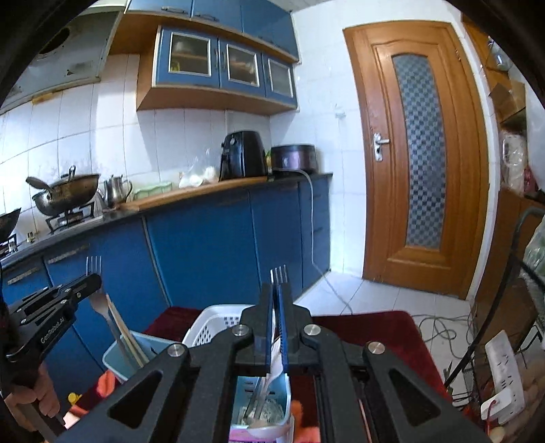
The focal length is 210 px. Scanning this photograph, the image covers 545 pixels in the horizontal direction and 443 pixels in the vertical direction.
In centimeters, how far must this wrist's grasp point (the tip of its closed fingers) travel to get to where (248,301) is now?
92.4

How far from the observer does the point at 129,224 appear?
21.21 inches

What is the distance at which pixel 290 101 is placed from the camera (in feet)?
4.316

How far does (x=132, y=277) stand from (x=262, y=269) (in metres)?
0.632

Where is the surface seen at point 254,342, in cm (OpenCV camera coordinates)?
(-0.7, 4.3, 7.6)

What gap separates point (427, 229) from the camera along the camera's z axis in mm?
1073

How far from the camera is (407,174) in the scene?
3.447ft

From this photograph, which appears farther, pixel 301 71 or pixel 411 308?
pixel 301 71

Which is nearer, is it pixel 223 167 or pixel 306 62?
pixel 223 167

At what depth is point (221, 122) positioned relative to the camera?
49.97 inches

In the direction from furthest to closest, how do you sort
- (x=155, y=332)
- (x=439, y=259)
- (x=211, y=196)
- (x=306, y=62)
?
(x=306, y=62) → (x=439, y=259) → (x=211, y=196) → (x=155, y=332)

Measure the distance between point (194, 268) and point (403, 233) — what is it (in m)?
1.239

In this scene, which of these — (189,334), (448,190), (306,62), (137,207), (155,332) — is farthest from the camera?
(306,62)

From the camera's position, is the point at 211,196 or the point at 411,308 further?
the point at 411,308

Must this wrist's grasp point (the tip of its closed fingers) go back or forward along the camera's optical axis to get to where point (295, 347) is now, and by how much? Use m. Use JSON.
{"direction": "back", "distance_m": 0.056}

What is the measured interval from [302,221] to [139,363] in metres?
1.161

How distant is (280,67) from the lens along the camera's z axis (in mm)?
1174

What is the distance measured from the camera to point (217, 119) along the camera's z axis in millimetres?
1240

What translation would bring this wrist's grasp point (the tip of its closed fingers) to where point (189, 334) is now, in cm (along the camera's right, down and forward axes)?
(-12.4, 10.9, 13.8)

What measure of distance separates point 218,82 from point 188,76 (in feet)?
0.585

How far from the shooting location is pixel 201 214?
0.740 m

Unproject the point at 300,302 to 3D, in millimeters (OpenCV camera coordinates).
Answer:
(185, 438, 1345)

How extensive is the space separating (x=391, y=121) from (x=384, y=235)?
0.757m

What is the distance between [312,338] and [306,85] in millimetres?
1730

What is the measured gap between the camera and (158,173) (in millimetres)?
1025

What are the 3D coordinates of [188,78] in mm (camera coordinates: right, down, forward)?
(-409, -762, 735)

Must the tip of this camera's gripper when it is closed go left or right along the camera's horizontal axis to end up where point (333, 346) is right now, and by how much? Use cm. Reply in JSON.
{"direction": "right", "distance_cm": 2.1}
